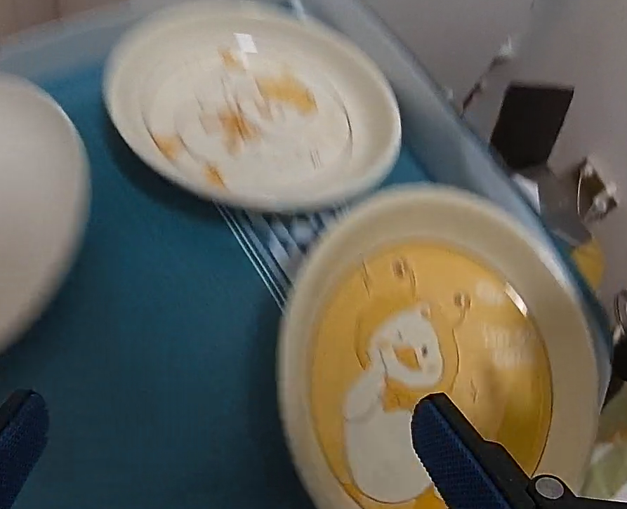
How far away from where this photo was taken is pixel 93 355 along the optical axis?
20.0cm

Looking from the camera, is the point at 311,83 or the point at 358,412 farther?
the point at 311,83

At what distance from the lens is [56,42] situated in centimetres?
22.5

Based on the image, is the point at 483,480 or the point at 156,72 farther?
the point at 156,72

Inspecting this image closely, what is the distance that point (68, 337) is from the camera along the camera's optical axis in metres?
0.199

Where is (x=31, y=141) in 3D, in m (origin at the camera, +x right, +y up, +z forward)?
(-0.154, 0.067, 0.199)

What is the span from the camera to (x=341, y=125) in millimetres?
300

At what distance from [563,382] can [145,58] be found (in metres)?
0.362

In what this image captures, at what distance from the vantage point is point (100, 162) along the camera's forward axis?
0.249 meters

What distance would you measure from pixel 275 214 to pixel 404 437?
158 mm

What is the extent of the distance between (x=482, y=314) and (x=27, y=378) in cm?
28.1

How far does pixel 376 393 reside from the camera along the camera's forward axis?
0.770ft

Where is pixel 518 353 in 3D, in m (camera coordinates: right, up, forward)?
(0.147, -0.065, 0.275)

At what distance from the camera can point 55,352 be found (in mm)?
192

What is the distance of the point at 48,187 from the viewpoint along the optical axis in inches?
7.81

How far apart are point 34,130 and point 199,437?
19.2cm
